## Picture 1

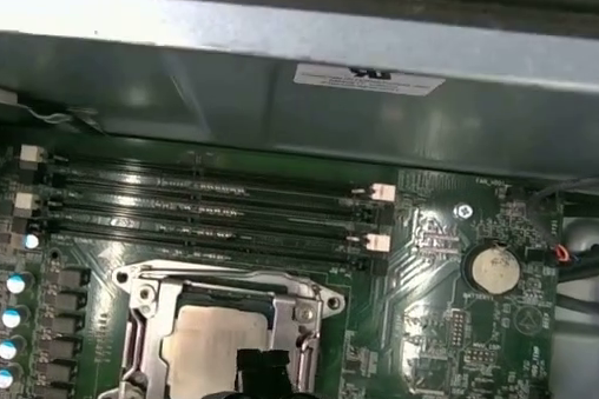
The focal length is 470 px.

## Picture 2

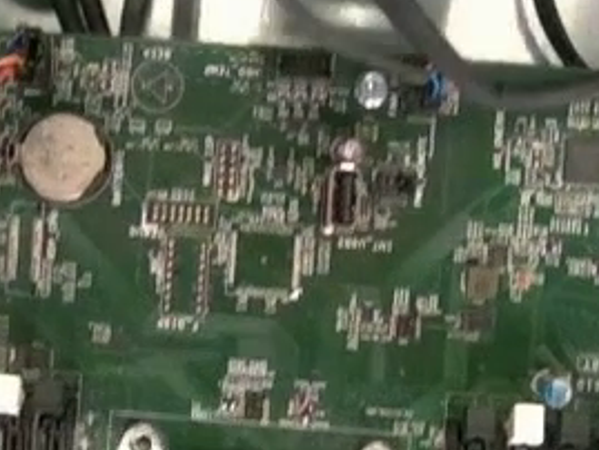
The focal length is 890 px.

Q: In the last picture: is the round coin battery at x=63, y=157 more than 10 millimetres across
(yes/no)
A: yes
